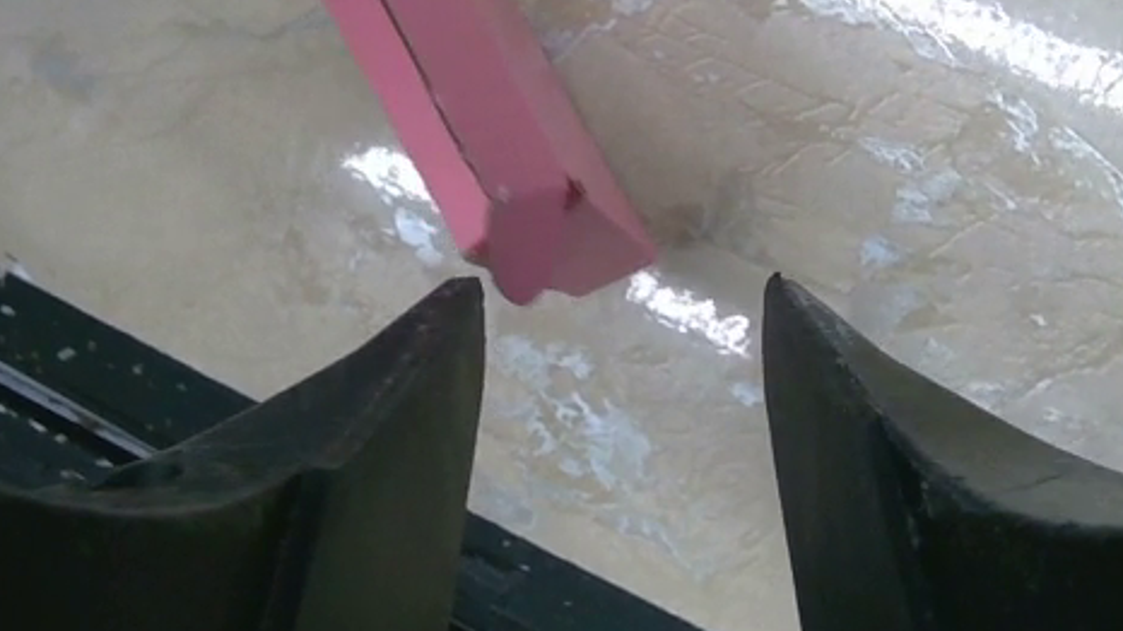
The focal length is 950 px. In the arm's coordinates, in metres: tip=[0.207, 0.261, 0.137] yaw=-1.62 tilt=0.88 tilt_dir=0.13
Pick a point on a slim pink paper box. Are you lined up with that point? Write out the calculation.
Slim pink paper box: at (526, 193)
Spot straight below the gripper: (712, 243)
Error right in the image ≈ -0.020 m
Error up in the image ≈ 0.016 m
Image right, in the arm's axes = (cos(yaw), sin(yaw)) = (cos(-1.62), sin(-1.62)) = (-0.049, -0.999)
Image up, in the arm's axes = (-sin(yaw), cos(yaw)) = (0.999, -0.049)
Move = error right × image right + error up × image up = -0.020 × (-0.049, -0.999) + 0.016 × (0.999, -0.049) = (0.017, 0.019) m
Target = tip + move = (0.207, 0.261) + (0.017, 0.019) = (0.224, 0.280) m
Distance to move = √(0.017² + 0.019²) = 0.025 m
Lined up (within 0.02 m)? 0.025 ≥ 0.02, so no
